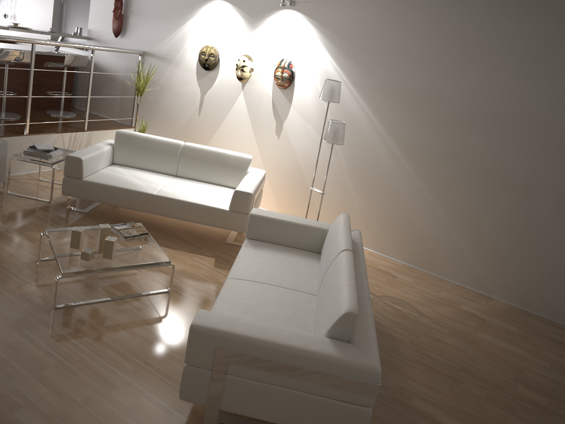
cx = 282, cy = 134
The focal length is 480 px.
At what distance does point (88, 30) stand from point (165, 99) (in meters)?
1.79

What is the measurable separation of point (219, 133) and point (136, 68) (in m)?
1.64

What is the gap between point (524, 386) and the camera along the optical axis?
10.5 ft

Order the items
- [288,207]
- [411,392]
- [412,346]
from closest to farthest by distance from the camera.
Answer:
[411,392] < [412,346] < [288,207]

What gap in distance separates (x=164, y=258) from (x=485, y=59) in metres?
3.20

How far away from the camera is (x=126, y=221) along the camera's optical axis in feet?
15.2

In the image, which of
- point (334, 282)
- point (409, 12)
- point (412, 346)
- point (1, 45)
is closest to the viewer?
point (334, 282)

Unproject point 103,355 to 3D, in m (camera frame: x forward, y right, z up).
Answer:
(2.76, -1.02, -1.26)

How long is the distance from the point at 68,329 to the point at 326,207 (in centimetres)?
293

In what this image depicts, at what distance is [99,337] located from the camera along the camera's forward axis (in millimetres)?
2905

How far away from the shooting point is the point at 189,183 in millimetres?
4814

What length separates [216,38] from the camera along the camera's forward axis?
583cm

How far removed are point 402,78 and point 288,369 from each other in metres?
3.20

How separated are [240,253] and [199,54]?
314 centimetres

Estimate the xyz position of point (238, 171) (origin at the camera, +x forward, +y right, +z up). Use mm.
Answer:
(4927, -447, -375)

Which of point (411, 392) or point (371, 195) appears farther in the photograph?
point (371, 195)

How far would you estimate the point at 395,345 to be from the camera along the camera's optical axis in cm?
339

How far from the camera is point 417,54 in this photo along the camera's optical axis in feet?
15.2

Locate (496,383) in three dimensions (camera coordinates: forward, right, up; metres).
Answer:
(3.16, 1.40, -1.63)

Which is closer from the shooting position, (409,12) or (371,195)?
(409,12)

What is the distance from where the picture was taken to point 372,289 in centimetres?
416

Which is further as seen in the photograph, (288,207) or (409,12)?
(288,207)

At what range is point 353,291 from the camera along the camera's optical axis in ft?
8.09
